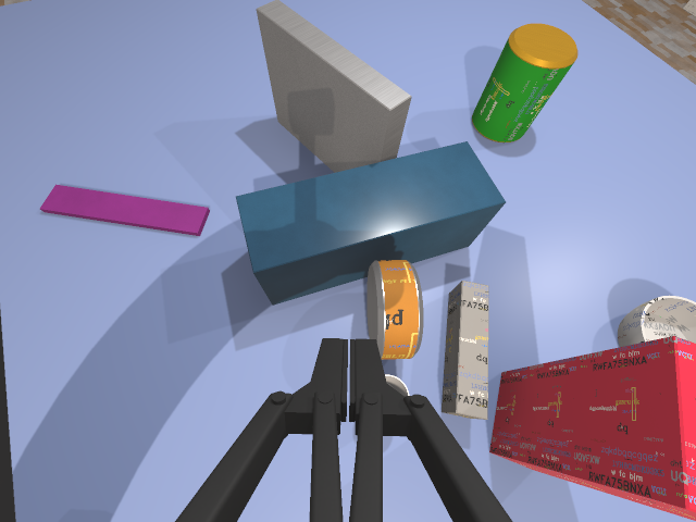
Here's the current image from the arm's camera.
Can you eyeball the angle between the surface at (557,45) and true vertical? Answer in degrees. around 90°
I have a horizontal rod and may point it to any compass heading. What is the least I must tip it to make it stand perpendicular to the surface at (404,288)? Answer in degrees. around 86°
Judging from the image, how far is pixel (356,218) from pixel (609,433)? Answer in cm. around 21 cm
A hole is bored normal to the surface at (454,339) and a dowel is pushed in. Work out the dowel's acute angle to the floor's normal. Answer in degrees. around 89°
